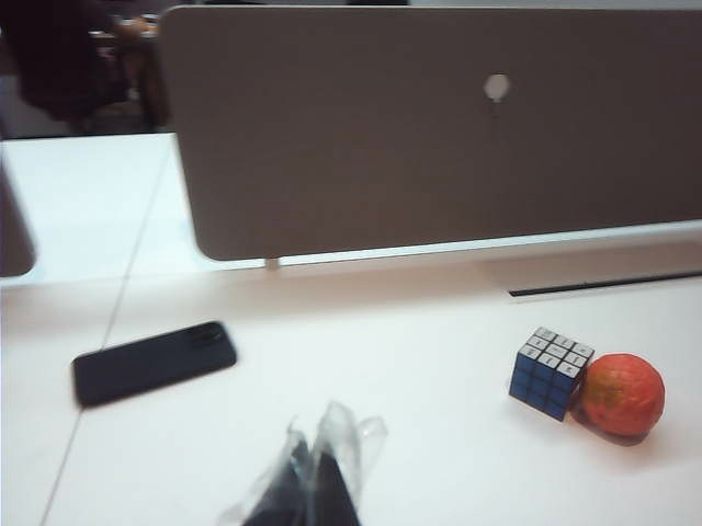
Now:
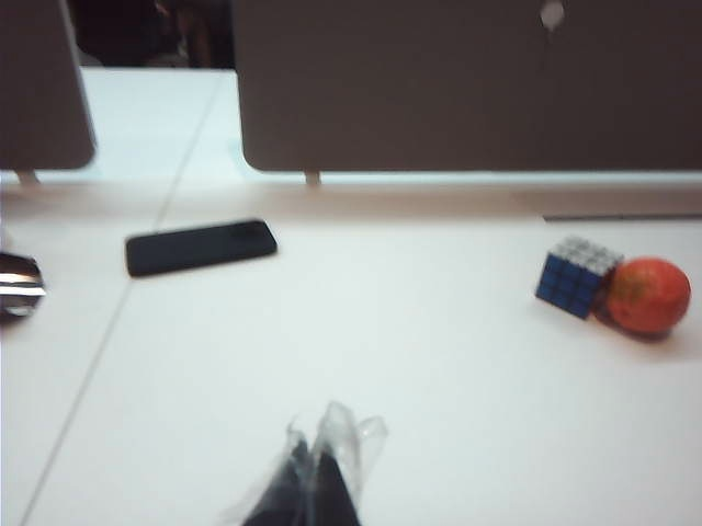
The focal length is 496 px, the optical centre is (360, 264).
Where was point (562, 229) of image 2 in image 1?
[528, 306]
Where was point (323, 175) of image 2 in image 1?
[282, 258]
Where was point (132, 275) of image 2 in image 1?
[81, 405]
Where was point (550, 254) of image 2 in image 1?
[520, 354]
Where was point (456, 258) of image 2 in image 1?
[426, 351]
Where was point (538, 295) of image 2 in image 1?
[511, 394]
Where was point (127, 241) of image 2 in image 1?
[75, 362]
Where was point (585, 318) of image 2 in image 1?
[561, 419]
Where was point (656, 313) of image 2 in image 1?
[632, 418]
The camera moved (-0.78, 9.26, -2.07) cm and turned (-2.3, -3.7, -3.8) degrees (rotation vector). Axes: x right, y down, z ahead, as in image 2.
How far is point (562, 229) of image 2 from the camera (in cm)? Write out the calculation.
Match in image 1: (528, 306)
Lens distortion: small
Without the rotation = (528, 306) rotated by (2.3, 3.7, 3.8) degrees = (561, 299)
Disparity in y = 299 − 229 = 70 px
Pixels from centre = 299 − 264 = 35 px
Depth = (focal length × move down − pixels from centre × move ahead) / disparity = (496 × 9.26 − 35 × (-2.07)) / 70 = (4592.96 − (-72.45)) / 70 = 4665.41 / 70 = 66.6 cm
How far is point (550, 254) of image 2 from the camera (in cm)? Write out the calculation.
Match in image 1: (520, 354)
Lens distortion: small
Without the rotation = (520, 354) rotated by (2.3, 3.7, 3.8) degrees = (549, 347)
Disparity in y = 347 − 254 = 93 px
Pixels from centre = 347 − 264 = 83 px
Depth = (focal length × move down − pixels from centre × move ahead) / disparity = (496 × 9.26 − 83 × (-2.07)) / 93 = (4592.96 − (-171.81)) / 93 = 4764.77 / 93 = 51.2 cm
